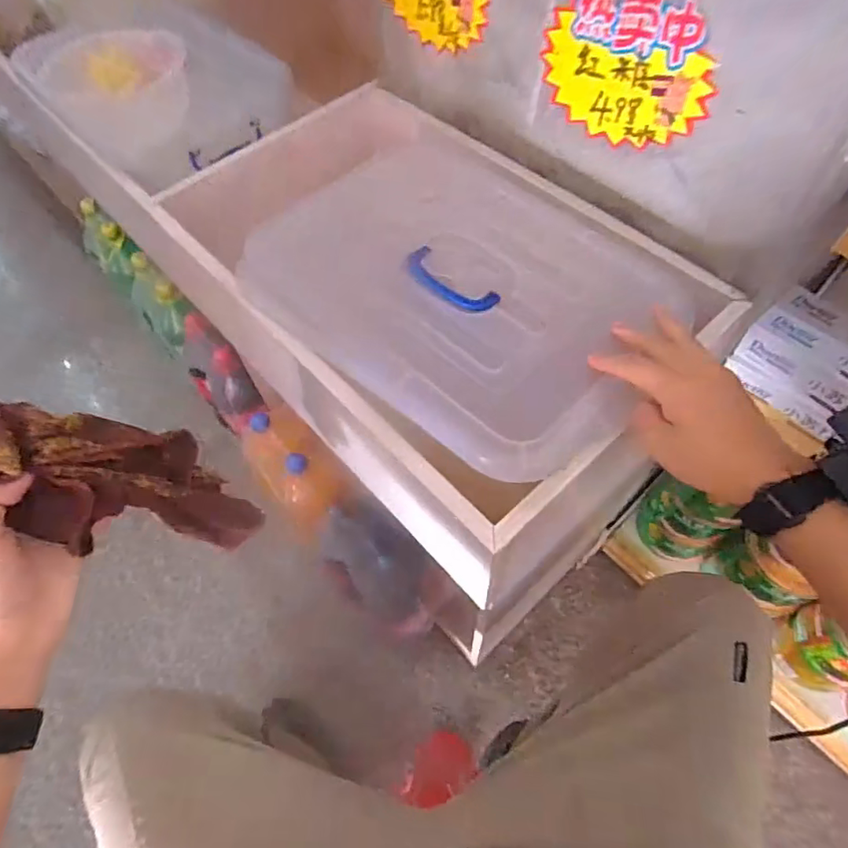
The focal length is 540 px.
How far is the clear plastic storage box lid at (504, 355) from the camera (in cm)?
48.6
